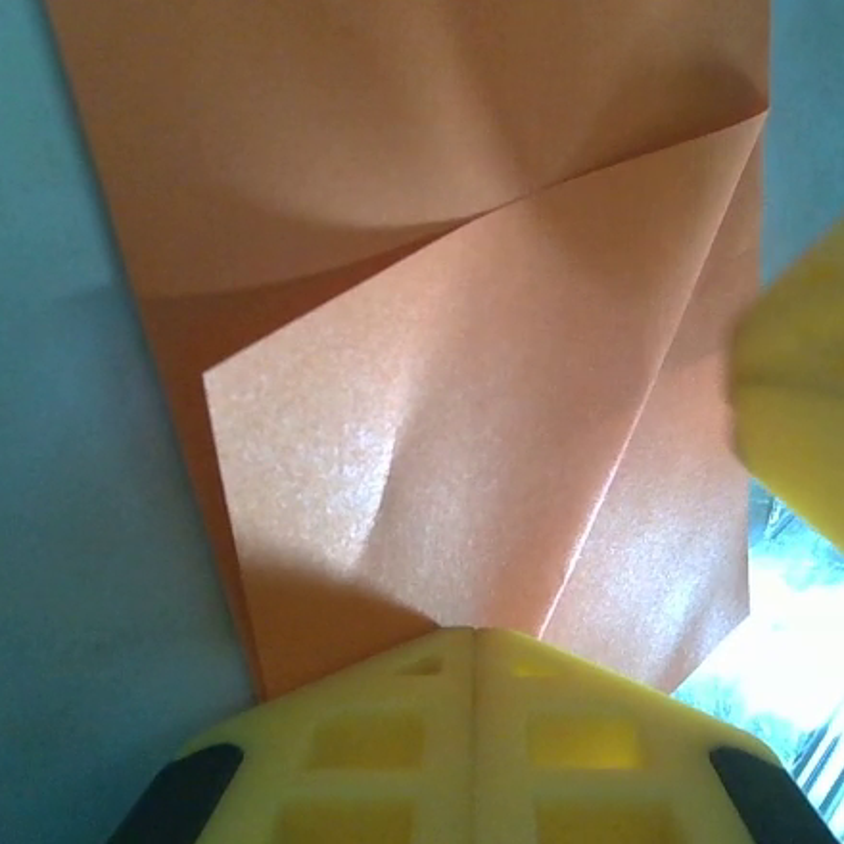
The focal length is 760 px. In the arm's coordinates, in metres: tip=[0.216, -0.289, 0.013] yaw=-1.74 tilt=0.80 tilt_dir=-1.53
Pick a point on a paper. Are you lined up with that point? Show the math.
Paper: pixel (430, 175)
Going straight down, the gripper lands at: (465, 662)
Error right in the picture ~ -0.006 m
Error up in the picture ~ 0.059 m
Picture right, in the arm's axes = (cos(yaw), sin(yaw)) = (cos(-1.74), sin(-1.74)) = (-0.168, -0.986)
Picture up, in the arm's axes = (-sin(yaw), cos(yaw)) = (0.986, -0.168)
Move = error right * picture right + error up * picture up = -0.006 * (-0.168, -0.986) + 0.059 * (0.986, -0.168) = (0.059, -0.004) m
Goal = tip + move = (0.216, -0.289) + (0.059, -0.004) = (0.275, -0.293) m
Length of the move = sqrt(0.059**2 + (-0.004)**2) = 0.059 m
Lined up (within 0.02 m)? 0.059 >= 0.02, so no
